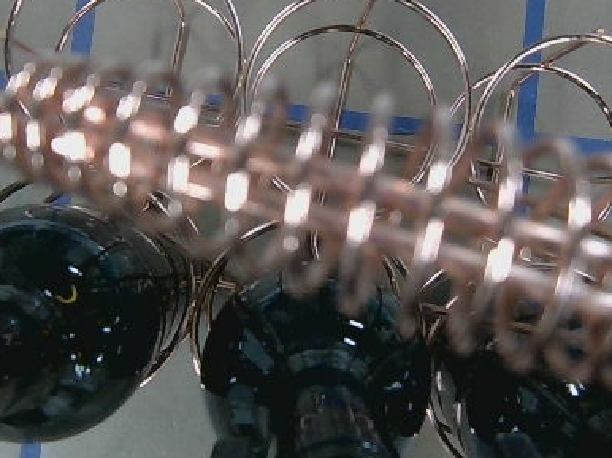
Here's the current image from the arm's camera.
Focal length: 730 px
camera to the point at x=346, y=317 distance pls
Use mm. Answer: 221 millimeters
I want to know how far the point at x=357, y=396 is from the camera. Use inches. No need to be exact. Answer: 7 inches
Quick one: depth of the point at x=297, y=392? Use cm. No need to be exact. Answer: 20 centimeters
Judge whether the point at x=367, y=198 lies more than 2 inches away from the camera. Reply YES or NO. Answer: YES
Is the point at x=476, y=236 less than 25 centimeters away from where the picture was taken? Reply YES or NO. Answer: YES
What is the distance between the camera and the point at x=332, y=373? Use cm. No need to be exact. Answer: 20 centimeters
